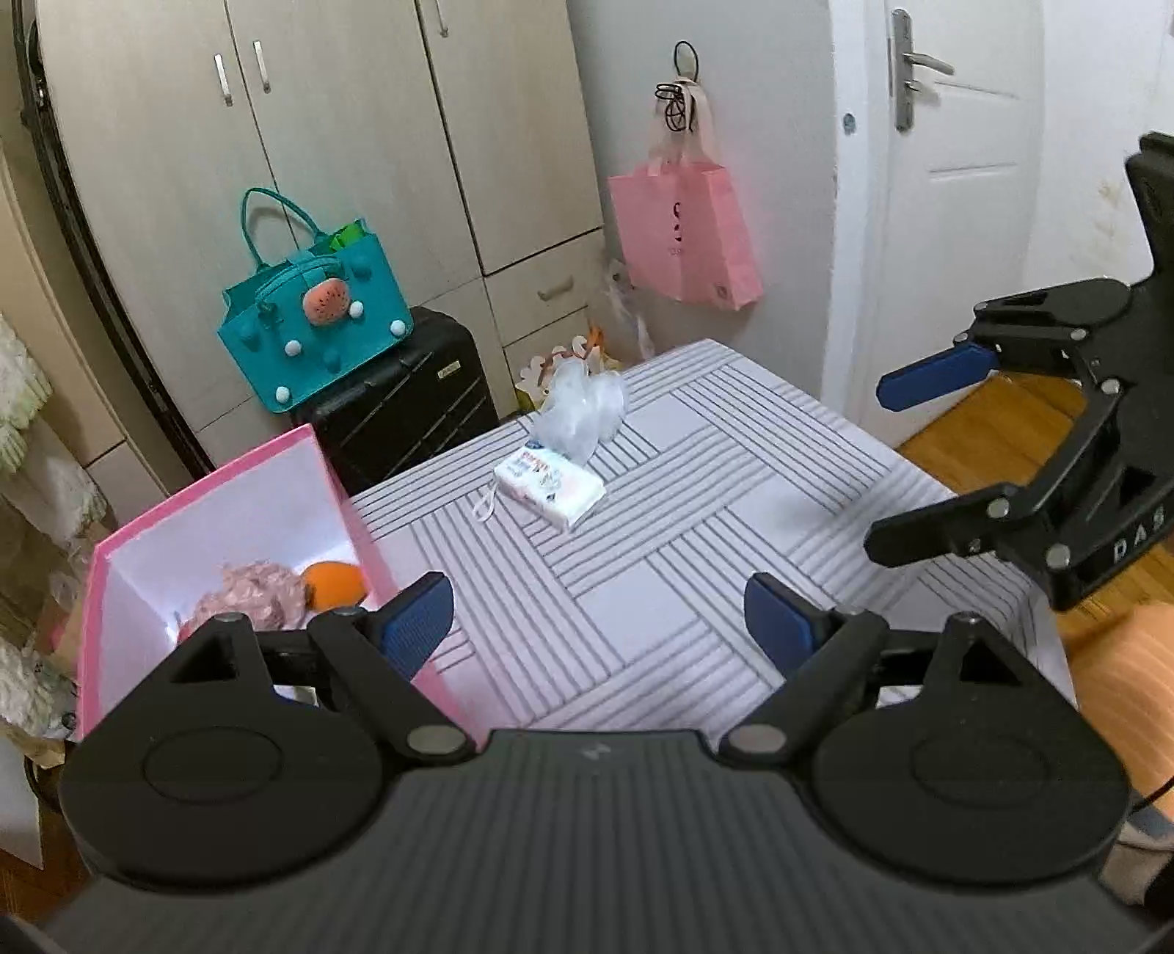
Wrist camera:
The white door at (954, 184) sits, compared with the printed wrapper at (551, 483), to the right in the photo.
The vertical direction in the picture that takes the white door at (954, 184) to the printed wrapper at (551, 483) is down.
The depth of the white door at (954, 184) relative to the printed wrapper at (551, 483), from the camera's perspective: farther.
